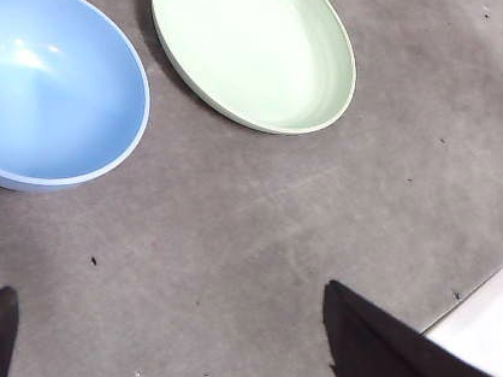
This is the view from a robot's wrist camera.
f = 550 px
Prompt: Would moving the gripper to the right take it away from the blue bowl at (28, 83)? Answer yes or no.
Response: yes

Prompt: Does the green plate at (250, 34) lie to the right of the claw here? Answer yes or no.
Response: yes

